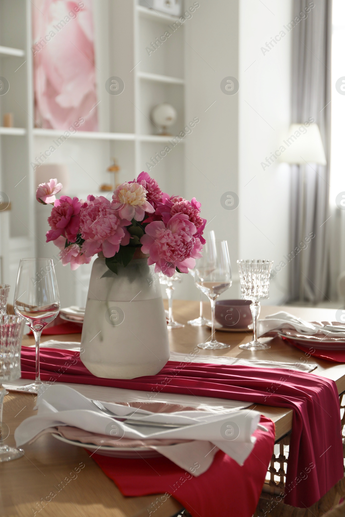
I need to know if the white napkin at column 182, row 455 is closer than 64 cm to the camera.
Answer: no
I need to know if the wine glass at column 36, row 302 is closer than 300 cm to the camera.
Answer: yes
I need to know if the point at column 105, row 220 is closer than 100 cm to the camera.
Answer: no
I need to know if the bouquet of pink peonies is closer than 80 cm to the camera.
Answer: no
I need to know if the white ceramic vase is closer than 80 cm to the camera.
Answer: no
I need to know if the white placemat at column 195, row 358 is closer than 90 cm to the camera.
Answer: no
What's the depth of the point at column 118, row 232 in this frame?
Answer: approx. 142 cm
